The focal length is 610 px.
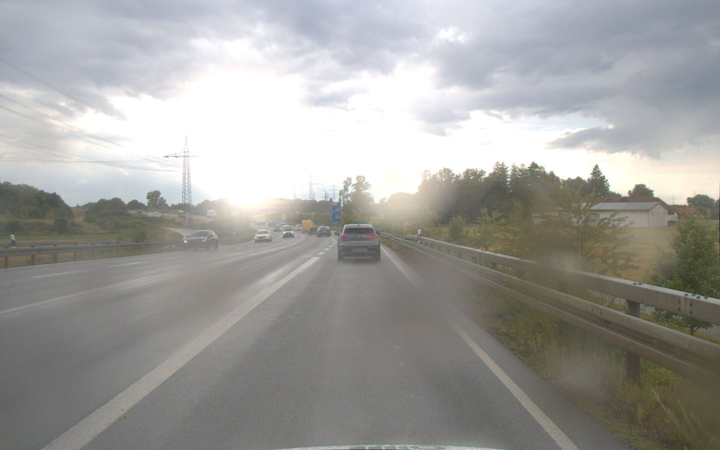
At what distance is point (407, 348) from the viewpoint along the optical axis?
7.42 m

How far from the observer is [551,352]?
22.8 feet

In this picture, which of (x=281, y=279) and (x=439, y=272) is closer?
(x=281, y=279)

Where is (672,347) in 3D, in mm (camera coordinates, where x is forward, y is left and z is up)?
(4733, -2396, -937)

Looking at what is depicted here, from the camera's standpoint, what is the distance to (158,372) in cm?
613

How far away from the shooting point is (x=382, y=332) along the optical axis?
27.6 feet

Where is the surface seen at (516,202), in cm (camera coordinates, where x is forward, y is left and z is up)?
(4205, -1047, 124)

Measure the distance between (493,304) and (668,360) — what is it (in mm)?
6175

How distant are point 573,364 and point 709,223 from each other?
17782 mm

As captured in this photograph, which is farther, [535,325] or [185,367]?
[535,325]

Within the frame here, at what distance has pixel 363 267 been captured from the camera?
21.2 meters

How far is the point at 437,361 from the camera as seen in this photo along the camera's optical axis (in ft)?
22.0

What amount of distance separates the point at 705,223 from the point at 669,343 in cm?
1842

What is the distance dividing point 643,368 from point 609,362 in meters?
0.46

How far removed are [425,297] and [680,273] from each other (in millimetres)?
12314

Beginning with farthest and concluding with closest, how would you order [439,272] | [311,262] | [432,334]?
[311,262] > [439,272] > [432,334]

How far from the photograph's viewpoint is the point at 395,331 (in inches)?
339

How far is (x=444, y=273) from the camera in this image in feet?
50.0

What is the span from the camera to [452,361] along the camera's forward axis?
671 cm

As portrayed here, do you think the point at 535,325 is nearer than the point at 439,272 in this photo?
Yes

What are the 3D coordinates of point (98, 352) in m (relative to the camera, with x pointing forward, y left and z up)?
(7.03, 3.11, -1.45)

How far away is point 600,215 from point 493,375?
25143mm

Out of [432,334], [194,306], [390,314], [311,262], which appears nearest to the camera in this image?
[432,334]
